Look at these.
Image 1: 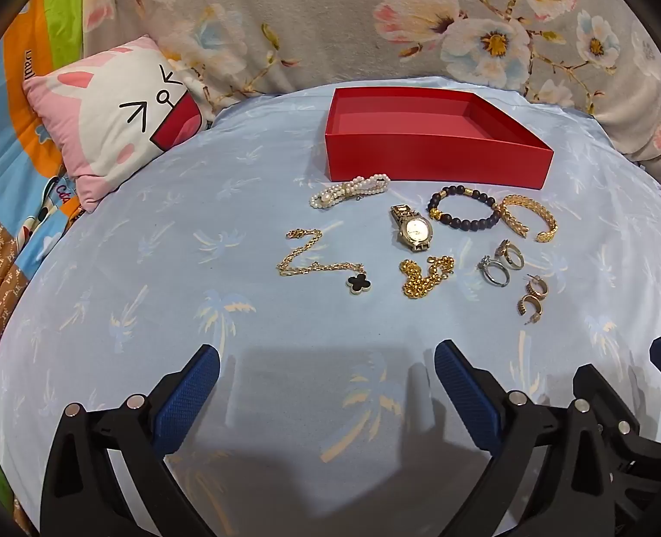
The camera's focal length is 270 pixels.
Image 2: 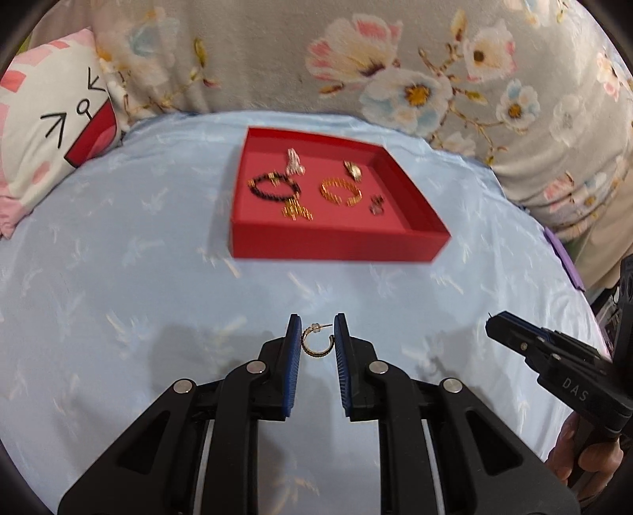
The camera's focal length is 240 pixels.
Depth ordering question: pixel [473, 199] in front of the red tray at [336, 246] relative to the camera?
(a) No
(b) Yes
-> a
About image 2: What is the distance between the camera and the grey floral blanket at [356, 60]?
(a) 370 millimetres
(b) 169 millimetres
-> a
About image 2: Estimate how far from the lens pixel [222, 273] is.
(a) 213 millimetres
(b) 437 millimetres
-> a
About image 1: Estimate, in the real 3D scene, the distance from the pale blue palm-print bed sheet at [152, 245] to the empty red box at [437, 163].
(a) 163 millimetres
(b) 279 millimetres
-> b
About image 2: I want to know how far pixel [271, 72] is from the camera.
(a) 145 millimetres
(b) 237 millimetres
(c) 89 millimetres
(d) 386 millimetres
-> d
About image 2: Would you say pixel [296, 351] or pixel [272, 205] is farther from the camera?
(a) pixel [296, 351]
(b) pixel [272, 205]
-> b
